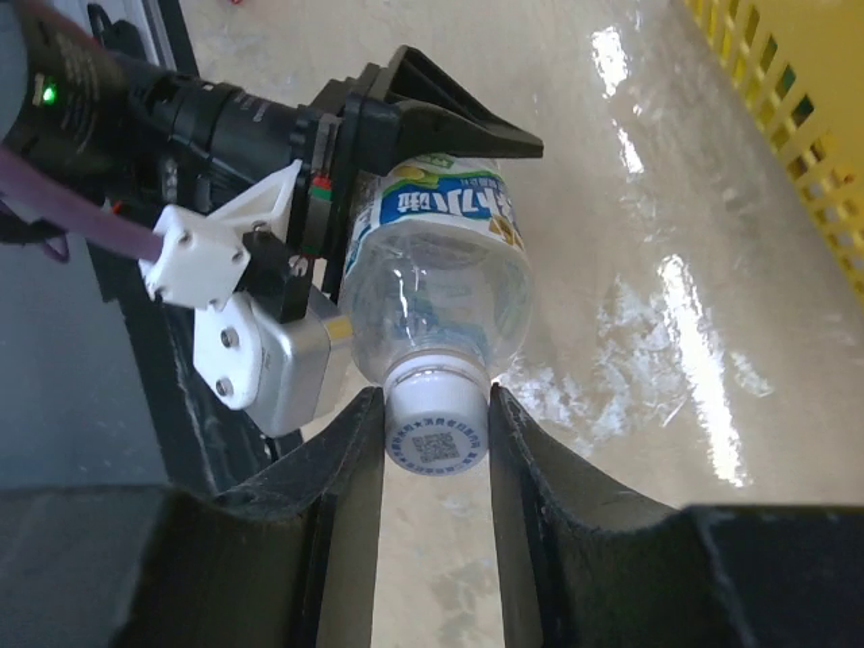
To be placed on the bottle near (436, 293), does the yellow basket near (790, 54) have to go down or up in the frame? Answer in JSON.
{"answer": "down"}
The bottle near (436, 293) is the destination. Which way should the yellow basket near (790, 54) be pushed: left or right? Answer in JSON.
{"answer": "left"}
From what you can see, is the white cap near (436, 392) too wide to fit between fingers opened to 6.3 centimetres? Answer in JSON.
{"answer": false}
